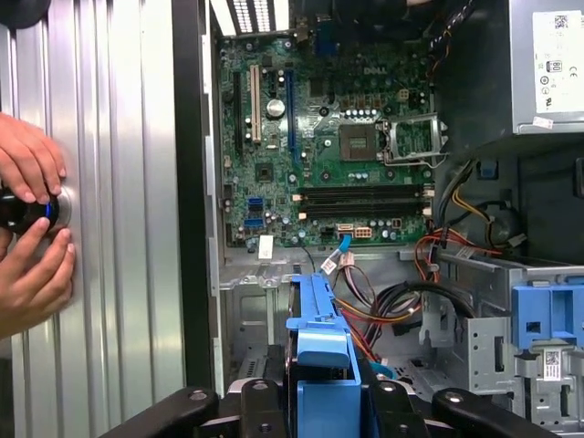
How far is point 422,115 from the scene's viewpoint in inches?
15.51

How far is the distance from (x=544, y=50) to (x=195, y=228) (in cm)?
30.0

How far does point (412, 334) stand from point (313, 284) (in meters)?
0.281

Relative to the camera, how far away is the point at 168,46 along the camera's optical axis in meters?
0.433

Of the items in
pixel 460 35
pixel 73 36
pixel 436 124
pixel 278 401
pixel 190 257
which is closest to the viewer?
pixel 278 401

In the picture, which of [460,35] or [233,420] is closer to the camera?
[233,420]

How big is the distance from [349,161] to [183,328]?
0.257 m

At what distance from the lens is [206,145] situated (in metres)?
0.269

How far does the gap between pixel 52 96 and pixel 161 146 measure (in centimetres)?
14.6

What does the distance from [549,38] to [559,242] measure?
0.196 metres

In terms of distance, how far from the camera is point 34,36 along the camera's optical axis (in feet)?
1.411

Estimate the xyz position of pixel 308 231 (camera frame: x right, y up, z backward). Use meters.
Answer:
(0.019, -0.009, -0.417)

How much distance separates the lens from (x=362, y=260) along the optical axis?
42.9 centimetres

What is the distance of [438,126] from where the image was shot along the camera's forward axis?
0.391m

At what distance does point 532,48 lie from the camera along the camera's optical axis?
0.277m

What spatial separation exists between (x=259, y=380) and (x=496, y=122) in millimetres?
292

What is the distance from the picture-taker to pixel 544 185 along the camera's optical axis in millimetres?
382

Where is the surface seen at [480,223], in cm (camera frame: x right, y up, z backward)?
(22.4, 0.1, -42.6)

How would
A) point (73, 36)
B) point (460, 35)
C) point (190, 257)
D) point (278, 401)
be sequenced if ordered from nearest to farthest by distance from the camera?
1. point (278, 401)
2. point (190, 257)
3. point (460, 35)
4. point (73, 36)

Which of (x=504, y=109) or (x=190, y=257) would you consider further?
(x=504, y=109)

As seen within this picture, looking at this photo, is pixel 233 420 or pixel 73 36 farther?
pixel 73 36

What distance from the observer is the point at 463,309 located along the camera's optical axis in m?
0.327

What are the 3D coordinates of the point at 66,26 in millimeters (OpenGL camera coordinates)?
(-272, 239, -430)
